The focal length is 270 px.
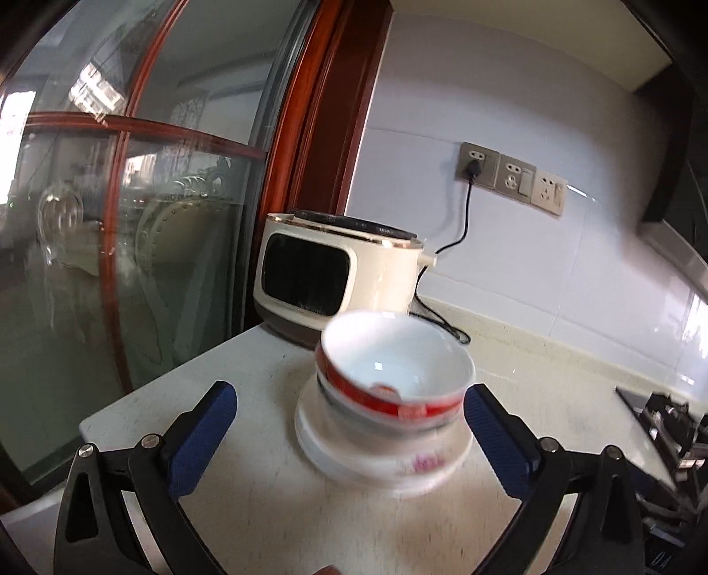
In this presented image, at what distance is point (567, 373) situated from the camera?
43.2 cm

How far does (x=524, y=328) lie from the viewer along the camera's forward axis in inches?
20.52

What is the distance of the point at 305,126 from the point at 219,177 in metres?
0.224

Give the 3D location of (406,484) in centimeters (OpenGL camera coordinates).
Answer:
(4.4, -13.9, -17.3)

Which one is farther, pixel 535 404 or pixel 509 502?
pixel 535 404

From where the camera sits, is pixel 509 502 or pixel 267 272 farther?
pixel 267 272

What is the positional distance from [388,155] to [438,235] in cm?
20.7

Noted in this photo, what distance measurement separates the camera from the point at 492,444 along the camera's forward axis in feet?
0.258

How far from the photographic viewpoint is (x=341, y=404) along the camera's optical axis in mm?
156

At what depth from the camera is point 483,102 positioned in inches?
16.80

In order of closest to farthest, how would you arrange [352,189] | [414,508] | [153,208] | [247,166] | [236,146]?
[414,508] < [153,208] < [236,146] < [247,166] < [352,189]

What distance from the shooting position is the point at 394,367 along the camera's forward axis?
0.696ft

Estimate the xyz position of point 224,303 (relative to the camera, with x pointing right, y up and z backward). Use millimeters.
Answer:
(-277, -1, -561)

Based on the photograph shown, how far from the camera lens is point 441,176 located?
510mm

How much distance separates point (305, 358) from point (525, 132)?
24.59 inches

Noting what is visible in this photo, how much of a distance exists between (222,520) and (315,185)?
58.2cm

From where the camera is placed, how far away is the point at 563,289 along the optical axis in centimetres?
47.1

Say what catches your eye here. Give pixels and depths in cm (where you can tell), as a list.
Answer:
- cream electric cooker [341, 279]: 29.0 cm
- red band [358, 393]
